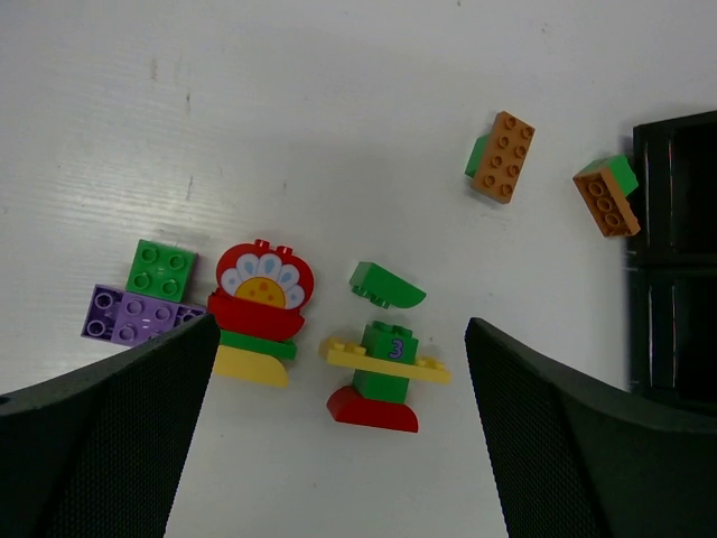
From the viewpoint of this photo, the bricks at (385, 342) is 12.2 inches away.
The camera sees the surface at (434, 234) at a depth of 13.8 inches.
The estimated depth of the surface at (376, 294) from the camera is 12.0 inches.
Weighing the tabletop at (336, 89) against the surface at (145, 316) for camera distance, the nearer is the surface at (145, 316).
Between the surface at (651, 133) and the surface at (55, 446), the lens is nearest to the surface at (55, 446).
